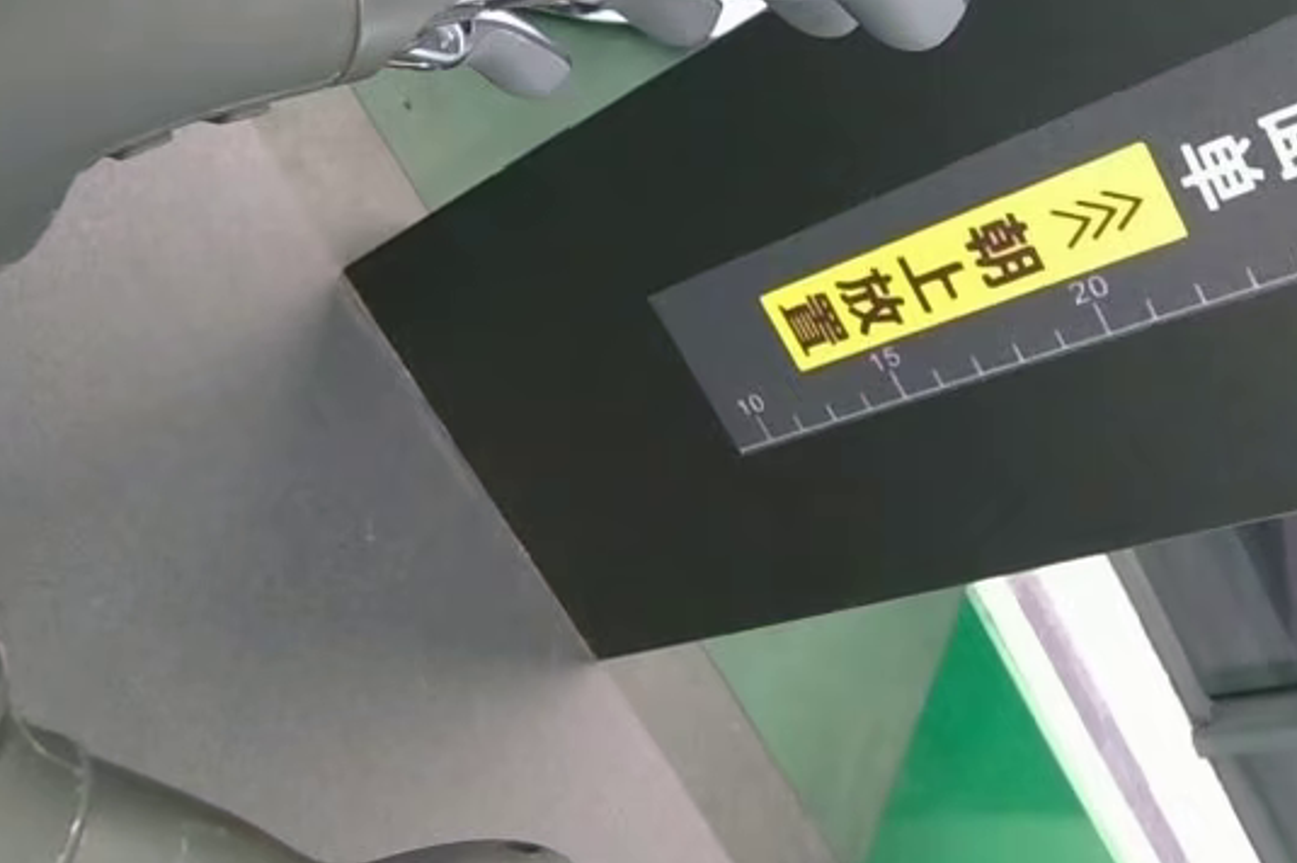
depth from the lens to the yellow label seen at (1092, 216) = 18.8 cm.
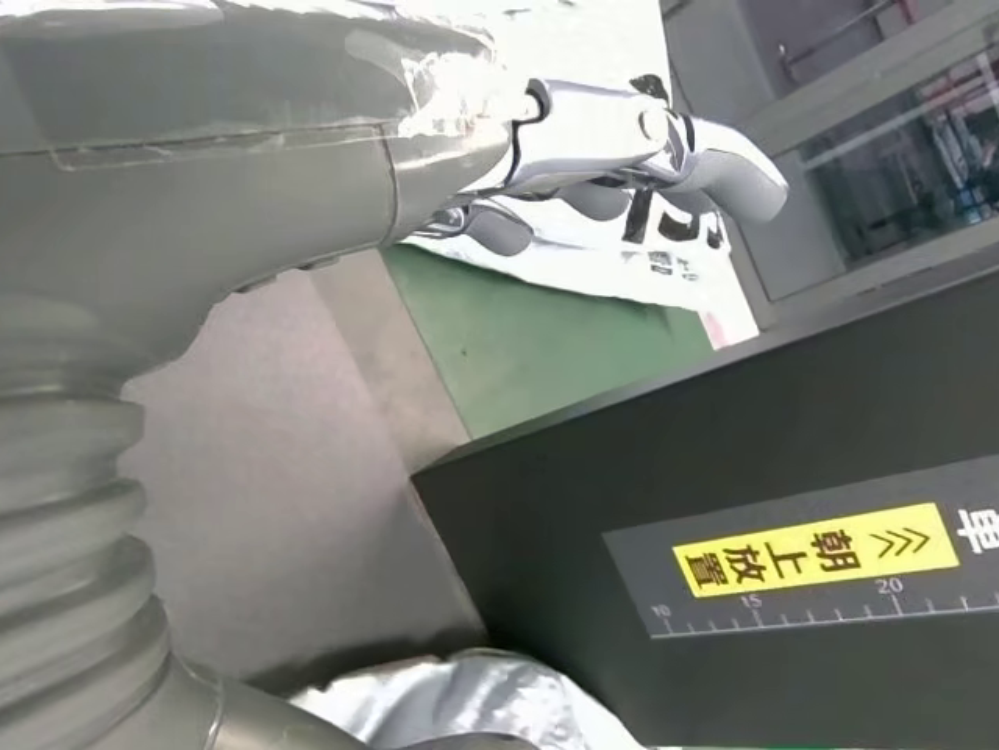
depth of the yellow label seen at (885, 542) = 18.4 cm.
